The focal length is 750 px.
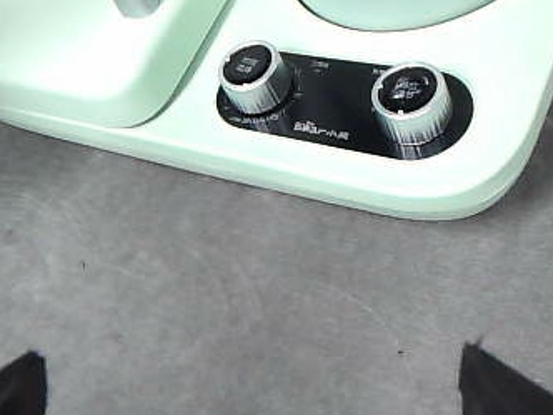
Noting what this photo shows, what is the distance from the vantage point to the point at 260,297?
0.39m

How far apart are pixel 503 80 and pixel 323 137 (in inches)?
3.36

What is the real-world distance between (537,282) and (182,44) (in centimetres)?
21.7

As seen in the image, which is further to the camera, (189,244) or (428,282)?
(189,244)

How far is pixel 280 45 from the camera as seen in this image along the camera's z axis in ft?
1.32

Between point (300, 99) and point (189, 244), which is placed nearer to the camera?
point (300, 99)

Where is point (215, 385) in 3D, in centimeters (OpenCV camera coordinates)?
(-3.0, 8.9, 37.6)

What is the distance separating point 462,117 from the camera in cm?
33.8

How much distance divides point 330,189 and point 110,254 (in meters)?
0.15

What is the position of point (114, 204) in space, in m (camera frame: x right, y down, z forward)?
(-0.100, -0.002, 0.461)

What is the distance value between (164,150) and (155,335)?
3.95 inches

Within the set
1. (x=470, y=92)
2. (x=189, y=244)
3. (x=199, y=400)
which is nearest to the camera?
(x=470, y=92)

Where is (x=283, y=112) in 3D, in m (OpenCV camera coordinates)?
(0.004, -0.048, 0.378)

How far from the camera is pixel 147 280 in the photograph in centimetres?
42.3

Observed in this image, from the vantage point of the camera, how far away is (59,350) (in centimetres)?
41.9

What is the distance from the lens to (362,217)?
15.61 inches

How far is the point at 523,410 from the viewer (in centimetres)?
9.9

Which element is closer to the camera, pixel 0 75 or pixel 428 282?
pixel 428 282

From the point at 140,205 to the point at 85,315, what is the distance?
0.07 meters

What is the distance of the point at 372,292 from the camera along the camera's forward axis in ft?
1.22

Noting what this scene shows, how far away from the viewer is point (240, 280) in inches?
15.84

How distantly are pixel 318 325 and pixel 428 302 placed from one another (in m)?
0.06

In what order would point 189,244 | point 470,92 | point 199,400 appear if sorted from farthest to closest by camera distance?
1. point 189,244
2. point 199,400
3. point 470,92
